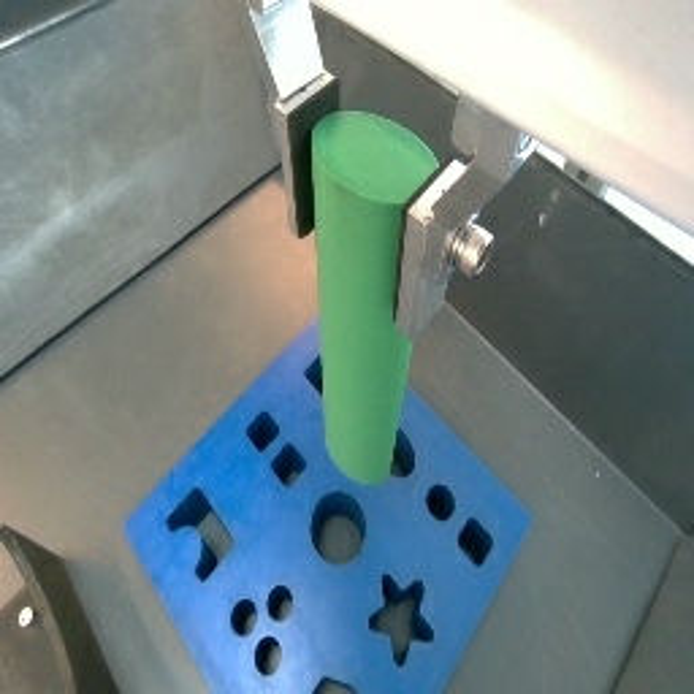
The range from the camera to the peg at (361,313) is 143 mm.
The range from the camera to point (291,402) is 370 mm.
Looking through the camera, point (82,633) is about 319 mm away.
